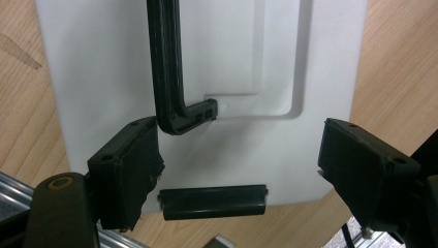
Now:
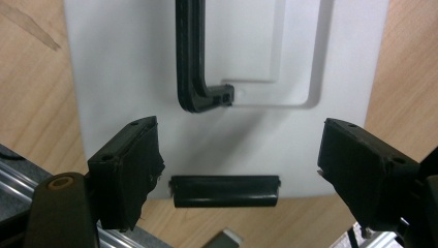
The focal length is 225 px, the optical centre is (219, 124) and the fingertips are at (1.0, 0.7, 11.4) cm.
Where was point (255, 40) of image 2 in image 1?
[236, 55]
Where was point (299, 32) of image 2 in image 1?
[279, 45]
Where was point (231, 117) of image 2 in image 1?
[217, 130]
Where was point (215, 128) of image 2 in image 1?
[201, 142]
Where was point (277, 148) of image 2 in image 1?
[263, 158]
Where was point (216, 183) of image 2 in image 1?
[204, 195]
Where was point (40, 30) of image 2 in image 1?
[20, 50]
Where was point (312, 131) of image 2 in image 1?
[297, 140]
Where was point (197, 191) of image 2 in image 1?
[186, 204]
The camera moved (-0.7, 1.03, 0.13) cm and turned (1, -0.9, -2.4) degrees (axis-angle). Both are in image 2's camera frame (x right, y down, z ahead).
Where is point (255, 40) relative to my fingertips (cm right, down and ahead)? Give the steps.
Match in image 1: (236, 55)
Lens distortion: small
With the camera's turn undone = (236, 55) rotated by (-1, 0.9, 2.4) degrees = (242, 60)
Shift in y = 60 − 40 = 20 px
Pixels from centre = 60 − 124 = -64 px
Depth = (focal length × move down − pixels from centre × move ahead) ÷ shift = (225 × 1.03 − (-64) × 0.13) ÷ 20 = (231.75 − (-8.32)) ÷ 20 = 240.07 ÷ 20 = 12.0 cm
Right of the camera = (x − centre x) × depth ÷ focal length = (255 − 219) × 12.0 ÷ 225 = 1.9 cm
Down from the camera = (y − centre y) × depth ÷ focal length = (40 − 124) × 12.0 ÷ 225 = -4.5 cm
Offset = (right, down, depth) − fingertips = (1.9, -4.5, 12.0) − (1.0, 0.7, 11.4) = (0.9, -5.2, 0.6) cm
Between the fingers? no
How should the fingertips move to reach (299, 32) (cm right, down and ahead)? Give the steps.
Match in image 1: (279, 45)
Lens distortion: small
With the camera's turn undone = (279, 45) rotated by (-1, 0.9, 2.4) degrees = (286, 52)
Shift in y = 52 − 32 = 20 px
Pixels from centre = 52 − 124 = -72 px
Depth = (focal length × move down − pixels from centre × move ahead) ÷ shift = (225 × 1.03 − (-72) × 0.13) ÷ 20 = (231.75 − (-9.36)) ÷ 20 = 241.11 ÷ 20 = 12.1 cm
Right of the camera = (x − centre x) × depth ÷ focal length = (299 − 219) × 12.1 ÷ 225 = 4.3 cm
Down from the camera = (y − centre y) × depth ÷ focal length = (32 − 124) × 12.1 ÷ 225 = -4.9 cm
Offset = (right, down, depth) − fingertips = (4.3, -4.9, 12.1) − (1.0, 0.7, 11.4) = (3.3, -5.6, 0.7) cm
Between the fingers? no
